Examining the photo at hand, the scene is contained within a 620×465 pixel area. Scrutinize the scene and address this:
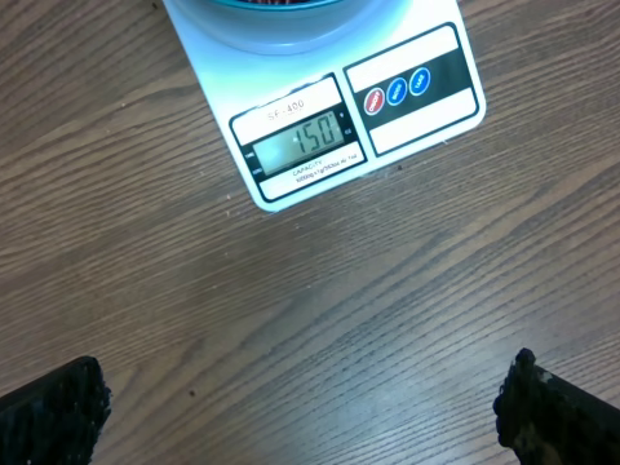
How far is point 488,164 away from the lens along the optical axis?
273 mm

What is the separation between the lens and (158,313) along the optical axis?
0.954 ft

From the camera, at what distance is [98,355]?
296 millimetres

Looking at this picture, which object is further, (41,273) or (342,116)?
(41,273)

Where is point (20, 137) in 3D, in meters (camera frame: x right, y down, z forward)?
(-0.189, -0.062, 0.271)

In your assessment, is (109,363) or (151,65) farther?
(109,363)

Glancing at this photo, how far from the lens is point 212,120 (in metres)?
0.269

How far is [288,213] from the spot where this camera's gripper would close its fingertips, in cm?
19.0

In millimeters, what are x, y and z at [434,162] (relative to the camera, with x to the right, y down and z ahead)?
(81, -46, 273)

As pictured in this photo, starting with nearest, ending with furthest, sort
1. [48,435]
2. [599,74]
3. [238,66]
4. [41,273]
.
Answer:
[48,435] < [238,66] < [599,74] < [41,273]

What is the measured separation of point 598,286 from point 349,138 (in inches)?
7.95

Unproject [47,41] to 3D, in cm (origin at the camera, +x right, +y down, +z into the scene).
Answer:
(-16.5, -11.9, 26.2)

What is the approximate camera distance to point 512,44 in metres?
0.261

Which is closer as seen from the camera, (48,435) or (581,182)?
(48,435)

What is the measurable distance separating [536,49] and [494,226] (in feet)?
0.375

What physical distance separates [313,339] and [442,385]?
0.326 ft

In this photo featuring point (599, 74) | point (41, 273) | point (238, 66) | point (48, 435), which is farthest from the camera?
point (41, 273)

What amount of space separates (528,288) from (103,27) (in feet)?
1.070

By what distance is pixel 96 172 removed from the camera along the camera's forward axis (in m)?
0.275

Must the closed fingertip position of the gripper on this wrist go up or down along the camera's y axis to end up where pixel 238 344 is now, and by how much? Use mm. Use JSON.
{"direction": "down", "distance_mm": 44}

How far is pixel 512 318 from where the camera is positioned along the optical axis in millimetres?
291

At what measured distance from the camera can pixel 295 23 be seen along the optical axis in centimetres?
23.0

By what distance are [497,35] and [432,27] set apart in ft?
0.171

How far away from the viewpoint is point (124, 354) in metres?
0.296

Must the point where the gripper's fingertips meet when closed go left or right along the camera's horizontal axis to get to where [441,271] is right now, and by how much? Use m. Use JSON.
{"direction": "right", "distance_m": 0.090}

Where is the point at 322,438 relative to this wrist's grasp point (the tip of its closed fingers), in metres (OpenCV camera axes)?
(0.009, 0.117, 0.211)

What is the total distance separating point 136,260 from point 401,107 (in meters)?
0.199
